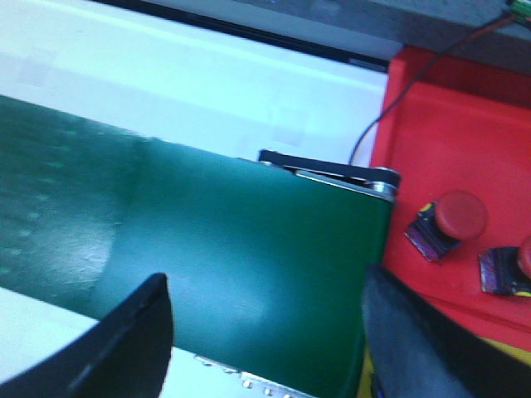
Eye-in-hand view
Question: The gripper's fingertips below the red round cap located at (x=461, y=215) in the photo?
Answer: yes

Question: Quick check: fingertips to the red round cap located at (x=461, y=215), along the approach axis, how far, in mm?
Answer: 172 mm

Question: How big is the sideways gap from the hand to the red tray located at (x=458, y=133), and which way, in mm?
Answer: 189 mm right

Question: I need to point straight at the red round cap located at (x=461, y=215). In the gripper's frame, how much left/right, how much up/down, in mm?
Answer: 142 mm right, then 51 mm down

